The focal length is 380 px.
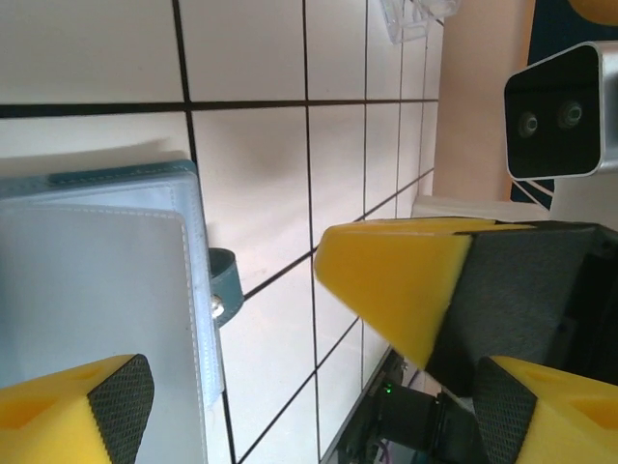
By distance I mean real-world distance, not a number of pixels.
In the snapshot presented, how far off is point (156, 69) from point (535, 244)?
13.9 centimetres

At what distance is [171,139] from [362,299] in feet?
0.333

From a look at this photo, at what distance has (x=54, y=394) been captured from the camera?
7.1cm

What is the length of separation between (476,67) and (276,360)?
54.7 centimetres

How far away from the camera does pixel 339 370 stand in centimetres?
34.8

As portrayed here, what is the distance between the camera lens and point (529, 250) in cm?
9.6

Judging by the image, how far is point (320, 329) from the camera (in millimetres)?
300

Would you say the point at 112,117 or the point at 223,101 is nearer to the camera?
the point at 112,117

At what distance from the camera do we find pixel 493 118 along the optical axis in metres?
0.588

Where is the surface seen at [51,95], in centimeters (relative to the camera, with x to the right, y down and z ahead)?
(-7.6, -4.1, 11.2)

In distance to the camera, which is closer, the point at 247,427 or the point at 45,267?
the point at 45,267

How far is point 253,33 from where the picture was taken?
18.6 cm

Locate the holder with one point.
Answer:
(98, 280)

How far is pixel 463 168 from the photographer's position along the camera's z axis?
62.9cm

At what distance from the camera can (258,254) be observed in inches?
8.47

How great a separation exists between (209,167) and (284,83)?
7.6 centimetres

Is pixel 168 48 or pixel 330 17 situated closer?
pixel 168 48

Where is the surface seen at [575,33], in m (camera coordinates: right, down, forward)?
(0.365, -0.273, 0.514)
